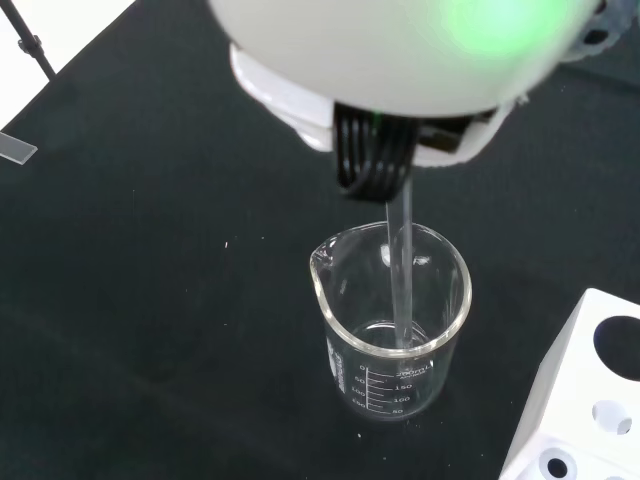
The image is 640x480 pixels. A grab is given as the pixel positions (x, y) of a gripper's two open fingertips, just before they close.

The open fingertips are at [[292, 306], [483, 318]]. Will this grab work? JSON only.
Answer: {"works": true}

